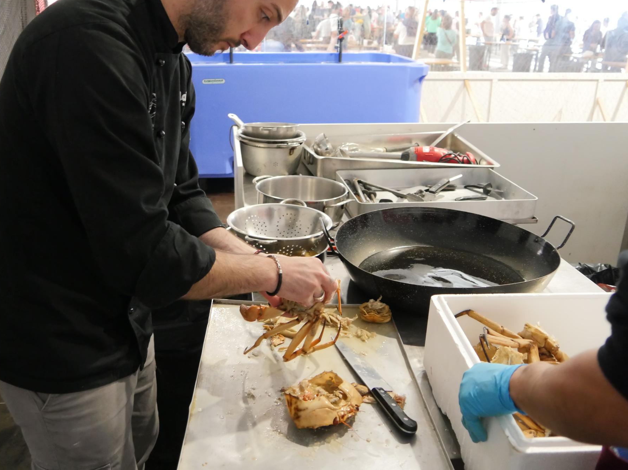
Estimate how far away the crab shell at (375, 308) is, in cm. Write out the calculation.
Edge pixels: (359, 311), (391, 311)
Real size ≈ 9.2 cm
Apparent size = 391 - 359 = 32 px
Focal length ≈ 500 px
Depth = focal length · real size / apparent size = 500 · 9.2 / 32 = 143.8 cm
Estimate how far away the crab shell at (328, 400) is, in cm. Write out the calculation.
Edge pixels: (285, 399), (362, 399)
Real size ≈ 16.7 cm
Apparent size = 362 - 285 = 77 px
Depth = focal length · real size / apparent size = 500 · 16.7 / 77 = 108.4 cm
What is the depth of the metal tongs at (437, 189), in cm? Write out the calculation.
Edge pixels: (406, 199), (462, 175)
Real size ≈ 28.1 cm
Apparent size = √((462 - 406)² + (199 - 175)²) = 61 px
Depth = focal length · real size / apparent size = 500 · 28.1 / 61 = 230.3 cm
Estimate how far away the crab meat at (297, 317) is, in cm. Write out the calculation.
Edge pixels: (240, 313), (340, 296)
Real size ≈ 28.3 cm
Apparent size = √((340 - 240)² + (313 - 296)²) = 101 px
Depth = focal length · real size / apparent size = 500 · 28.3 / 101 = 140.1 cm
